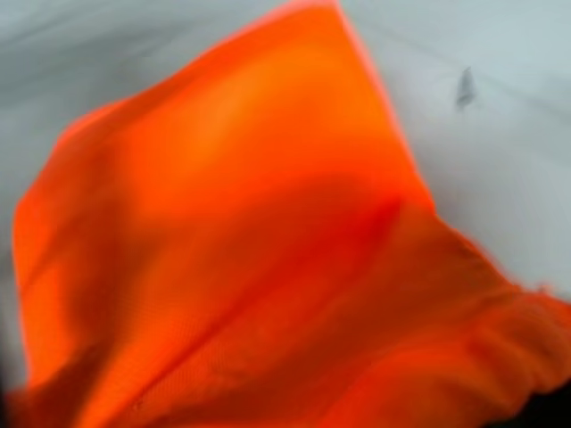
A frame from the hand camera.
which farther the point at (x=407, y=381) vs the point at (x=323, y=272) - The point at (x=323, y=272)
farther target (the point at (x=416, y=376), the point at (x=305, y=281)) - The point at (x=305, y=281)
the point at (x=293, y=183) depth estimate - 136 mm
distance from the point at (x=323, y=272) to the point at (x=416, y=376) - 43 mm
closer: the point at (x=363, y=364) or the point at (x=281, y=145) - The point at (x=363, y=364)
